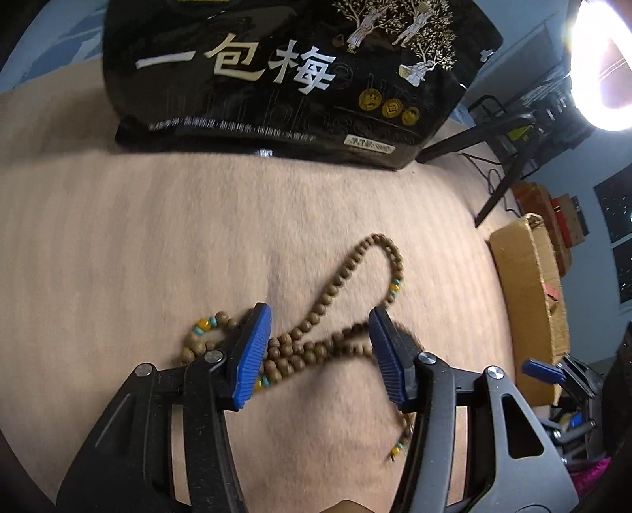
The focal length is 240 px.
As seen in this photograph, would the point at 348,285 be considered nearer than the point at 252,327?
No

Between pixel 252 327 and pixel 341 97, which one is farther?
pixel 341 97

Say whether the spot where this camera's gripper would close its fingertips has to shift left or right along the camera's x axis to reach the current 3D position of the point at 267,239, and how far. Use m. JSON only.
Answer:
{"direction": "left", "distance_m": 0.027}

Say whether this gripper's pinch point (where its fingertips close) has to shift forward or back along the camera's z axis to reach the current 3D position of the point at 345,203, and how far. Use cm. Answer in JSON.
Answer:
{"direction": "forward", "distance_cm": 3.5}

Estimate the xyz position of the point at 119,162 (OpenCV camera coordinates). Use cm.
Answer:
(-11.7, -5.2, 10.3)

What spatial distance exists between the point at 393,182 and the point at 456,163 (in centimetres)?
17.4

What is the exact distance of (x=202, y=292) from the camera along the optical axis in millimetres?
106

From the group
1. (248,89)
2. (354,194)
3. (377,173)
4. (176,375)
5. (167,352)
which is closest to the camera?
(176,375)

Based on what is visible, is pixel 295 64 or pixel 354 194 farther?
pixel 354 194

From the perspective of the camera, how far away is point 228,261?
11.8cm

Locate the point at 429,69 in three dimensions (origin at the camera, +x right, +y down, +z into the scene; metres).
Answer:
(0.076, -0.121, 0.118)

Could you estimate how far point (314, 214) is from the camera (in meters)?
0.151

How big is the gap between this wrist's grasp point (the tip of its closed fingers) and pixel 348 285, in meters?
0.027

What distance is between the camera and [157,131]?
110 mm

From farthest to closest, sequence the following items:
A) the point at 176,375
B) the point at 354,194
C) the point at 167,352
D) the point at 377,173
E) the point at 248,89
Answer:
1. the point at 377,173
2. the point at 354,194
3. the point at 248,89
4. the point at 167,352
5. the point at 176,375

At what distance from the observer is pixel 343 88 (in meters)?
0.125

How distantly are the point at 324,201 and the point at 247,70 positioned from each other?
96mm

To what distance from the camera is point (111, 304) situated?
0.271 feet

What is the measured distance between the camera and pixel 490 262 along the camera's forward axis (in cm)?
24.5

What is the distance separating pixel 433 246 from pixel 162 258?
202mm

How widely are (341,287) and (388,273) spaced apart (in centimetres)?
4.1

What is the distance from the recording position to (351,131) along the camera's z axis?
153 mm

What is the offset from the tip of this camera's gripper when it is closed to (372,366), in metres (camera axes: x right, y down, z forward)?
(0.034, 0.036, 0.002)

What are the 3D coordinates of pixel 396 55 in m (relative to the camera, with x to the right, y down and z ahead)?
(0.049, -0.118, 0.108)

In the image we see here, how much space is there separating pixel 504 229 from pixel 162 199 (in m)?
0.336

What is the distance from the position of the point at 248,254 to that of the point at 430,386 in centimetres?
10.3

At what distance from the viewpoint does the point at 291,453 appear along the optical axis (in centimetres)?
9.4
